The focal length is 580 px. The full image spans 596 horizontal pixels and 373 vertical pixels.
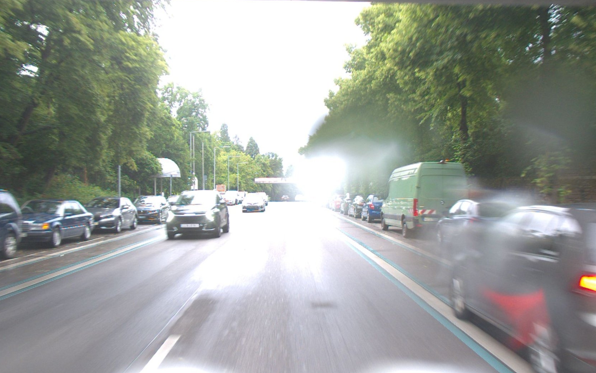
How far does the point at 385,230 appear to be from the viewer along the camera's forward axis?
2527 cm

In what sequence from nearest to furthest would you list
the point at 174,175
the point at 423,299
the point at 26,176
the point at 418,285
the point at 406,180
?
the point at 423,299 → the point at 418,285 → the point at 406,180 → the point at 26,176 → the point at 174,175

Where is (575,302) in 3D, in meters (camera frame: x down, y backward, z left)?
(0.83, -4.38, -2.10)

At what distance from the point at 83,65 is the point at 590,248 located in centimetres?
2130

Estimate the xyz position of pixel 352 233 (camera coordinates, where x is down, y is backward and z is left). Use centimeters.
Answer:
(178, -2276, -214)

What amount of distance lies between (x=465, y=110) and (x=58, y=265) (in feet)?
59.7

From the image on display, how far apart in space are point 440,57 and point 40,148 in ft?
72.4

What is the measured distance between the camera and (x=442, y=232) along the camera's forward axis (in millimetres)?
17074

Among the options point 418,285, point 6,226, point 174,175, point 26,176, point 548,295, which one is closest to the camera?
point 548,295

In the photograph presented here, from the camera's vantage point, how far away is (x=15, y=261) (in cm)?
1439

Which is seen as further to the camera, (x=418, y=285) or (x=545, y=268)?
(x=418, y=285)

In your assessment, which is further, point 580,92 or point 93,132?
point 93,132

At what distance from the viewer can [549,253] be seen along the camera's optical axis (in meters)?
4.97

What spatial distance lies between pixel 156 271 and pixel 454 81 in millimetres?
14888

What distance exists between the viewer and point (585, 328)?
13.9ft

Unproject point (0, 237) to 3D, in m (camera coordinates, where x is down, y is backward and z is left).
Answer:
(1.20, -14.10, 7.30)

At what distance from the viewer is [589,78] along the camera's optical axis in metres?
22.7

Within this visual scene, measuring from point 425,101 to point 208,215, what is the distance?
11067 mm

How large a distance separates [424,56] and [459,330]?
12522mm

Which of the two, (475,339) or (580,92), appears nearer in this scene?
(475,339)

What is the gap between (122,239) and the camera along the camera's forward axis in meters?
21.0

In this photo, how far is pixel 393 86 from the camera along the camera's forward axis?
107 ft

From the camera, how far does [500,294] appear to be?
598cm
